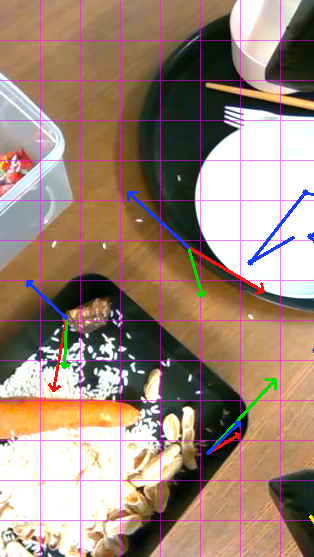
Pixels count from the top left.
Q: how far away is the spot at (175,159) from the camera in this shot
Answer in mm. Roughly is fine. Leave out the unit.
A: 410
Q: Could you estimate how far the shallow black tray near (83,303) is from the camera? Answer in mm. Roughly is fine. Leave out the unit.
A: 359
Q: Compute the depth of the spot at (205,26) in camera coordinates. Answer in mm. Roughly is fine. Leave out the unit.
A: 442
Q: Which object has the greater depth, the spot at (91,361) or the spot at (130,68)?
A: spot at (130,68)
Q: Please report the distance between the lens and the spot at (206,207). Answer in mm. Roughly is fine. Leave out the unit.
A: 385
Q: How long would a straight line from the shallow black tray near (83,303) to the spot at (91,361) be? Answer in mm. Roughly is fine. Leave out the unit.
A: 53
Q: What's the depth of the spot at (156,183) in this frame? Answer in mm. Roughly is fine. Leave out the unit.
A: 397
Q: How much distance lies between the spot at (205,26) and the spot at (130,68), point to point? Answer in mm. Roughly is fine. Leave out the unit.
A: 95
